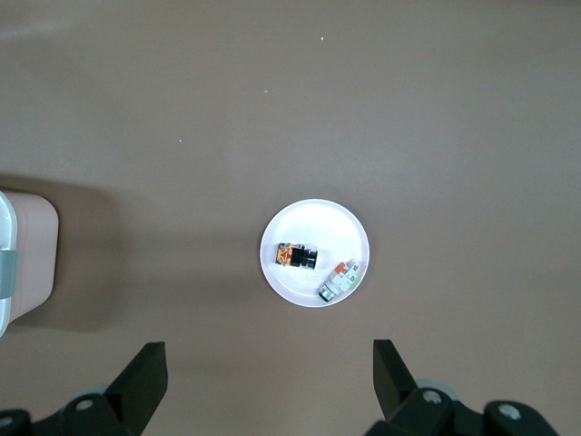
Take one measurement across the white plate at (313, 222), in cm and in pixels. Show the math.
Physical size ~ 18.4 cm
Edge pixels: (276, 291), (353, 214)
Apparent size = sqrt((353 - 276)**2 + (291 - 214)**2) = 109 px
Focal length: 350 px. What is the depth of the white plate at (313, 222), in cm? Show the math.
Depth = focal length * physical size / apparent size = 350 * 18.4 / 109 = 59.1 cm
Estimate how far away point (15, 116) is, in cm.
59.4
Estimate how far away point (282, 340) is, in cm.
62.1
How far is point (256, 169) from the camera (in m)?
0.601
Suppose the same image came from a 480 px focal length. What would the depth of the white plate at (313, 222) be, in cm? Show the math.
Depth = focal length * physical size / apparent size = 480 * 18.4 / 109 = 81.0 cm
